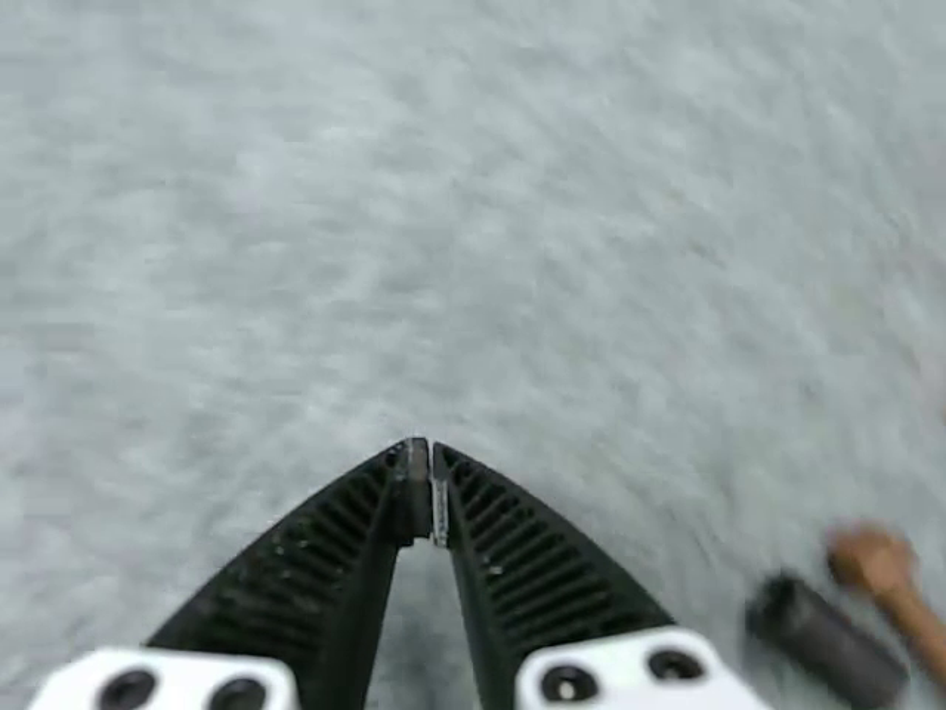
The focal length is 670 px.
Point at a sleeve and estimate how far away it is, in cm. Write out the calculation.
Location: (822, 642)
Edge pixels: (806, 672), (846, 617)
Size in the image = √((846 - 806)² + (672 - 617)²) = 68 px
Actual size ≈ 1.6 cm
Distance from the camera = focal length × actual size / size in the image = 670 × 1.6 / 68 = 15.8 cm
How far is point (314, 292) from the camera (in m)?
0.160
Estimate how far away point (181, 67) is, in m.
0.173
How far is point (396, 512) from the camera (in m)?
0.118
